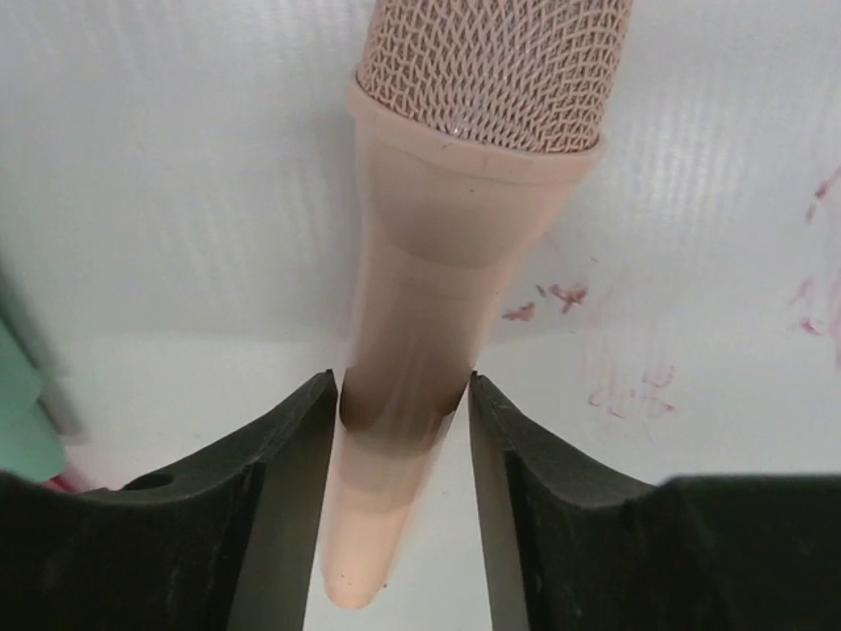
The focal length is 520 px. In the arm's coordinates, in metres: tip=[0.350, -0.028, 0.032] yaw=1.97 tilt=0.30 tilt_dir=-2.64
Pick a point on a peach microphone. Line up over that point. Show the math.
Peach microphone: pixel (454, 263)
Spot straight below the gripper: (401, 386)
Error right in the picture ≈ 0.013 m
Error up in the picture ≈ 0.047 m
Picture right, in the arm's axes = (cos(yaw), sin(yaw)) = (cos(1.97), sin(1.97)) = (-0.389, 0.921)
Picture up, in the arm's axes = (-sin(yaw), cos(yaw)) = (-0.921, -0.389)
Move = error right × picture right + error up × picture up = 0.013 × (-0.389, 0.921) + 0.047 × (-0.921, -0.389) = (-0.048, -0.006) m
Goal = tip + move = (0.350, -0.028) + (-0.048, -0.006) = (0.302, -0.034) m
Distance to move = √((-0.048)² + (-0.006)²) = 0.048 m
Lined up before the move (within 0.02 m)? 0.048 ≥ 0.02, so no
